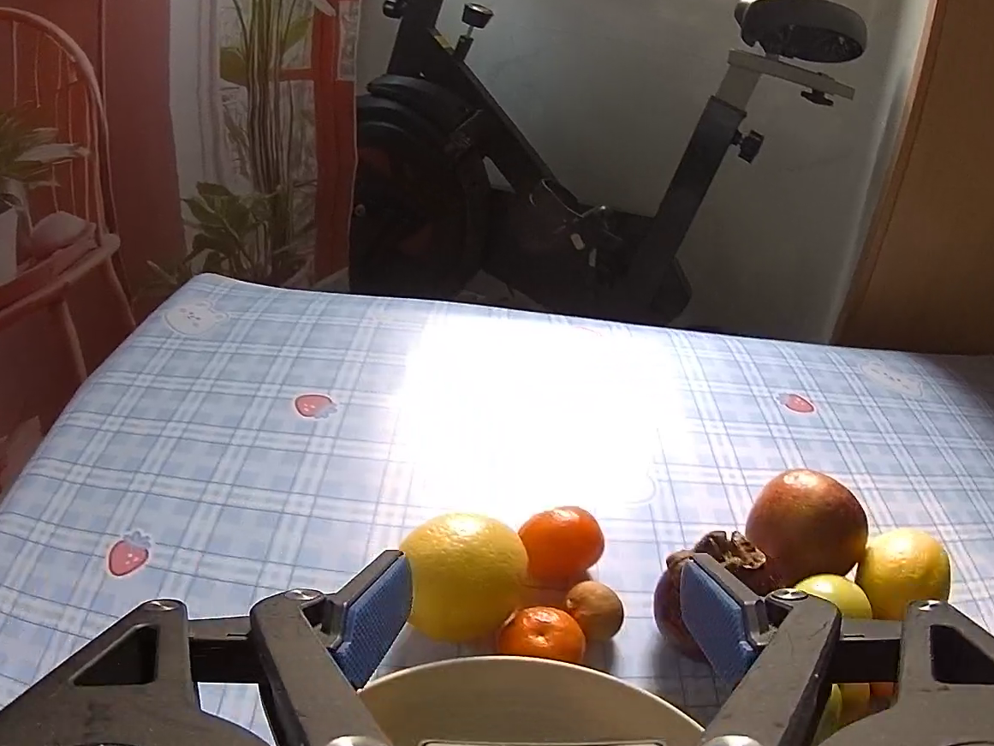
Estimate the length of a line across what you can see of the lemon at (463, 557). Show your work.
Real span: about 5.5 cm
Edge pixels: (458, 513), (474, 639)
Span in pixels = sqrt((474 - 458)^2 + (639 - 513)^2) = 127 px
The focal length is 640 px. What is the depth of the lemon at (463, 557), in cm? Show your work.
Distance from the camera = focal length * real span / span in pixels = 640 * 5.5 / 127 = 27.7 cm
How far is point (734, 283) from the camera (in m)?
1.280
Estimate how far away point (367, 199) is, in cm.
117.5
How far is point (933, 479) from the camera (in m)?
0.406
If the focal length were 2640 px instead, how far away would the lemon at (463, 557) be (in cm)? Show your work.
Distance from the camera = focal length * real span / span in pixels = 2640 * 5.5 / 127 = 114.3 cm
